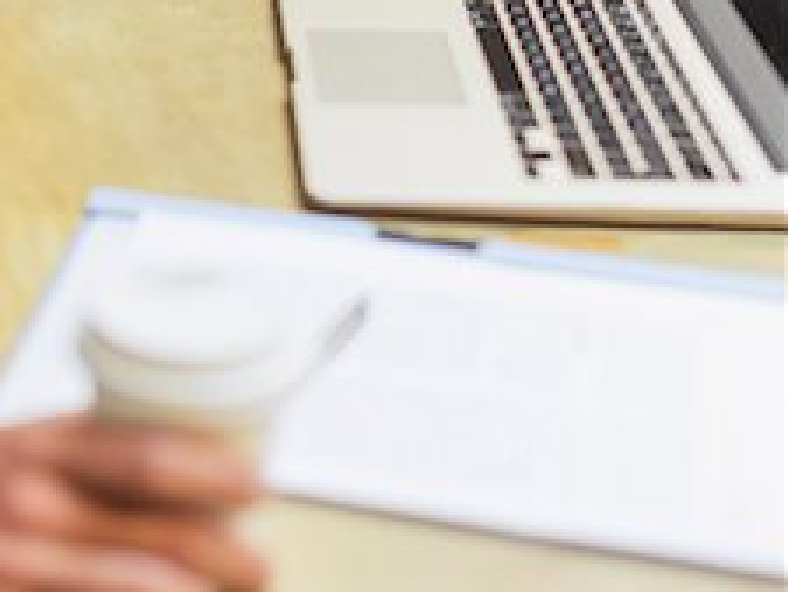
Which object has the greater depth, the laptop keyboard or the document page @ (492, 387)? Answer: The laptop keyboard, it's more distant.
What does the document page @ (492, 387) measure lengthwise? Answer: It's about 281 mm long.
